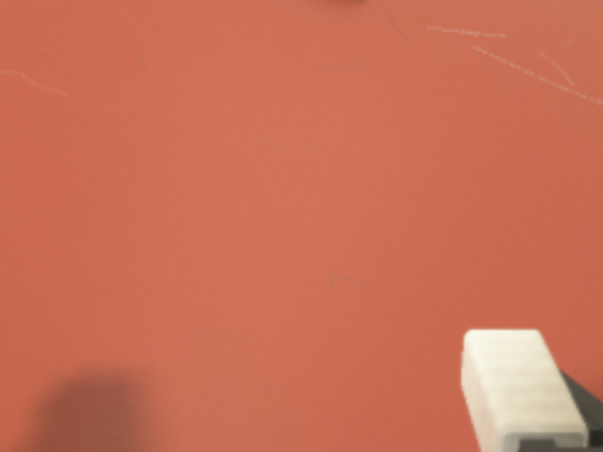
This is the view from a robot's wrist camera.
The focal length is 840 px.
Query: Can you tell me whether the point at 335,152 or the point at 318,309 is closer to the camera?
[A] the point at 318,309
[B] the point at 335,152
Result: [A]
Query: How far back from the lens is the point at 233,331?
[A] 13 centimeters
[B] 8 centimeters
[C] 5 centimeters
Result: [A]
Query: In this picture, how far from the camera is the point at 562,155?
[A] 18 centimeters
[B] 85 centimeters
[C] 50 centimeters
[D] 30 centimeters
Result: [A]
Query: Depth of the point at 338,89 minus depth of the point at 162,438?
[A] 2 centimeters
[B] 4 centimeters
[C] 10 centimeters
[D] 6 centimeters
Result: [D]
